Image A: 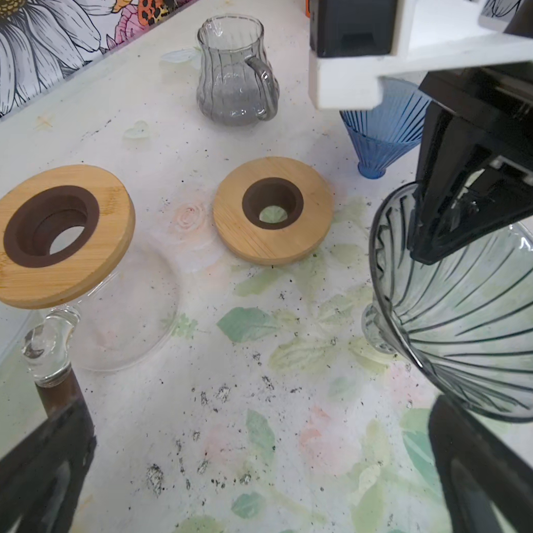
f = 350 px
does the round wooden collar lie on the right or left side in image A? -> Left.
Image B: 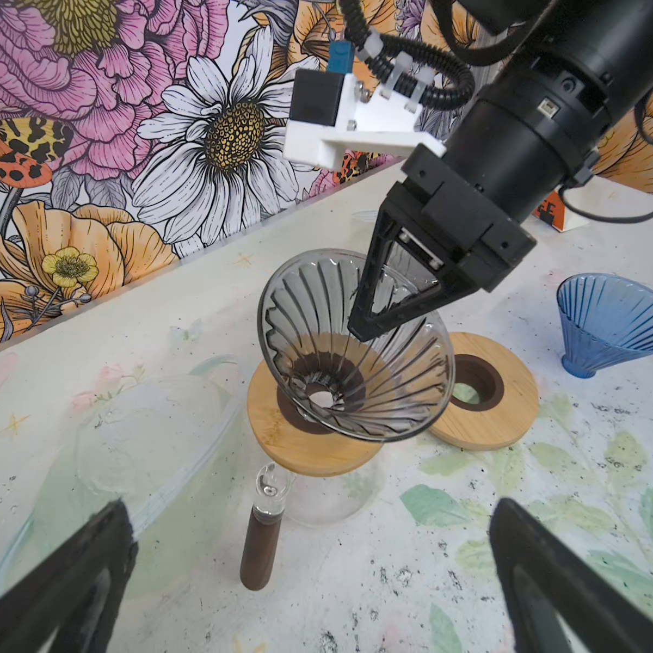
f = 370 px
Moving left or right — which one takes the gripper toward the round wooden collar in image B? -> Right.
